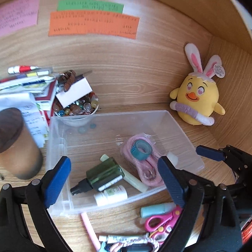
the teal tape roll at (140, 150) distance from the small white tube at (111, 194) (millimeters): 95
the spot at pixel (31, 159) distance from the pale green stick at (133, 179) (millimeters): 181
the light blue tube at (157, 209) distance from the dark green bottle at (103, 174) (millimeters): 119
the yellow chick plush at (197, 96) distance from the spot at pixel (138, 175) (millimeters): 284
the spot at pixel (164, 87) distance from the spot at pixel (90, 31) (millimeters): 302
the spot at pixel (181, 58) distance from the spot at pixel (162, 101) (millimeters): 182
